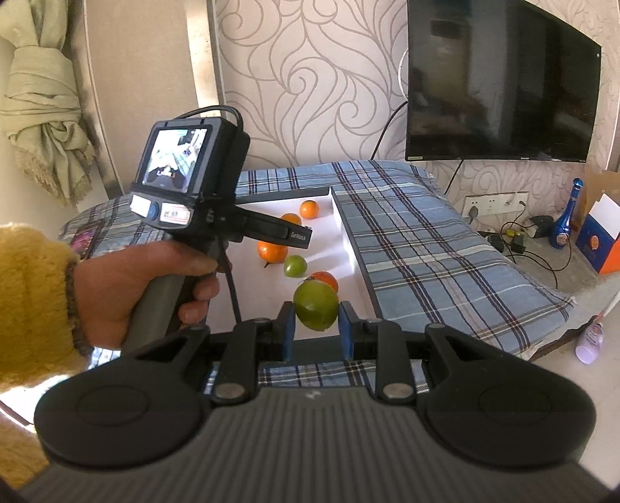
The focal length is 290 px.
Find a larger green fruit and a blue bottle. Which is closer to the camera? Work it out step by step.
Larger green fruit: at (315, 299), depth ≈ 13.9 cm
Blue bottle: at (560, 231), depth ≈ 86.0 cm
Compare the depths: 13.9 < 86.0
Answer: larger green fruit
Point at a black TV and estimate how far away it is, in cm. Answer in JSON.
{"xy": [504, 79], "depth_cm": 58.8}
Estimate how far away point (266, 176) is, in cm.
60.7
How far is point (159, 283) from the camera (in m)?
0.18
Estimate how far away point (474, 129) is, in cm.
67.4
